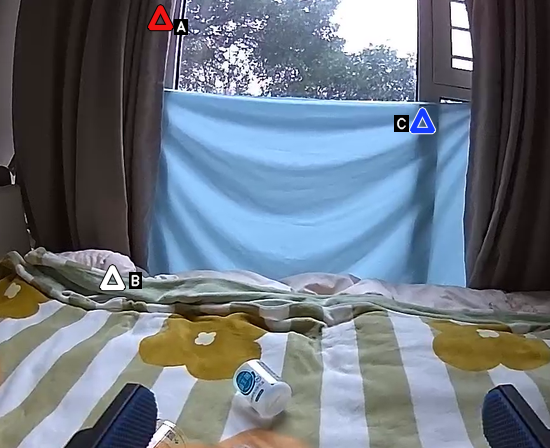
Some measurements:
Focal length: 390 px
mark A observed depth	1088 millimetres
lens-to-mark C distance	1208 millimetres
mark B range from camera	911 millimetres
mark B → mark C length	1053 millimetres
